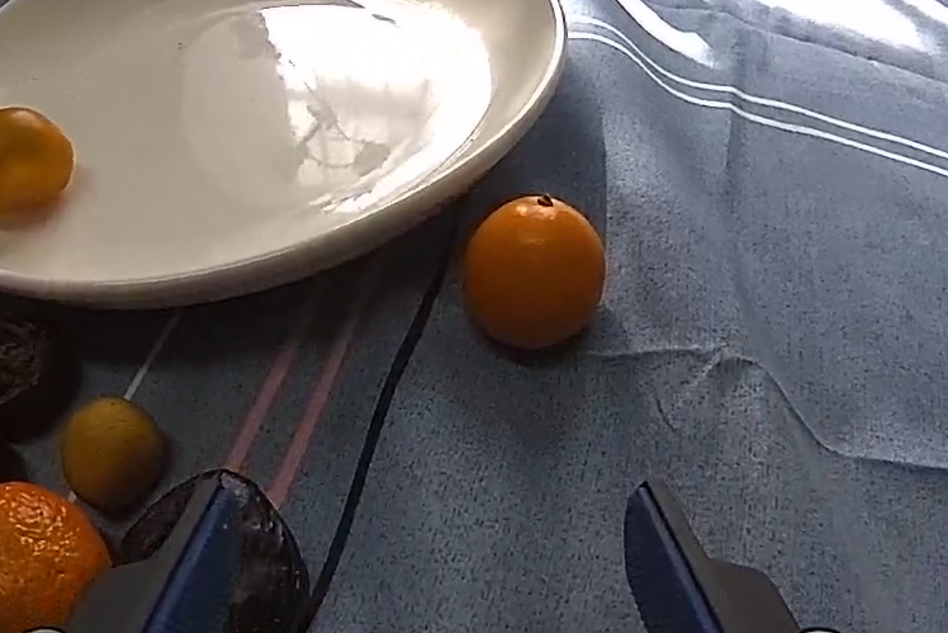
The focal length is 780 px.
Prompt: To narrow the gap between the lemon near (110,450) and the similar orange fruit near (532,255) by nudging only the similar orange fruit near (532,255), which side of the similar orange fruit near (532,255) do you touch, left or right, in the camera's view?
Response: Right.

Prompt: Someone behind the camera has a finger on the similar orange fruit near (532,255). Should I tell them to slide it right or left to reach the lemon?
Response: Left.

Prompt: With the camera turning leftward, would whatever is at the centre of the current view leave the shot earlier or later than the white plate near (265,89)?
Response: Earlier.

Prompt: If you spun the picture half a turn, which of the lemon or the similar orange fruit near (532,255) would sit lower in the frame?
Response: The similar orange fruit.

